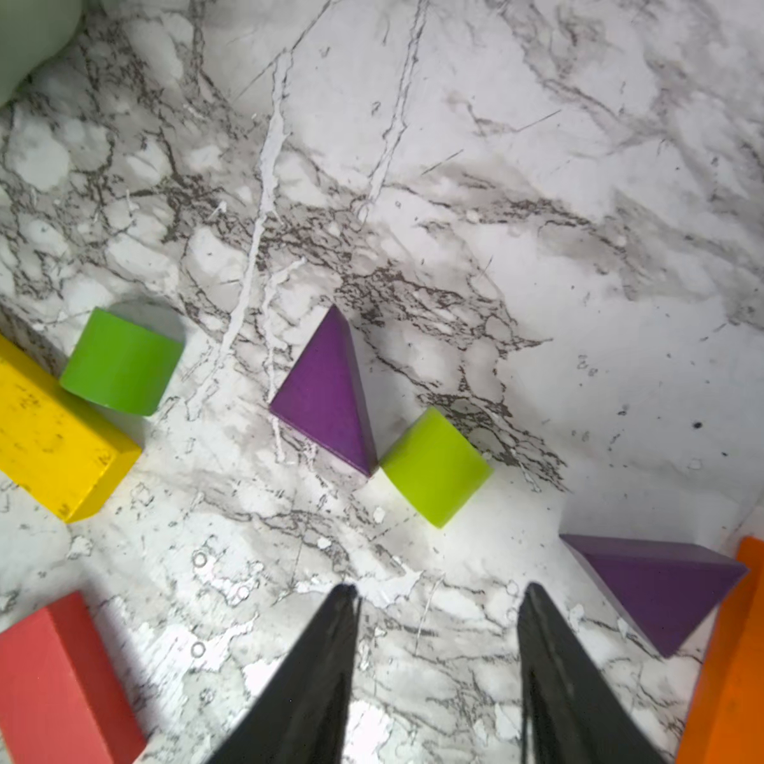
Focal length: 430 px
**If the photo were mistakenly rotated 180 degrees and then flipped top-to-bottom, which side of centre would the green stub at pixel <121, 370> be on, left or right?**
right

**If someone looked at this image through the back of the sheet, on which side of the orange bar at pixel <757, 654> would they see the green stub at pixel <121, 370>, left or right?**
right

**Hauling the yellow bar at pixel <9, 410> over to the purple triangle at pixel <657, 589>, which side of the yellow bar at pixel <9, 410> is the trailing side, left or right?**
left

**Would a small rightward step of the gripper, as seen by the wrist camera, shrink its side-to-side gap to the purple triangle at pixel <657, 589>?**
yes

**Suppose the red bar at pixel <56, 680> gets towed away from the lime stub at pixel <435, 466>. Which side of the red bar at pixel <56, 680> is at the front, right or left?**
left

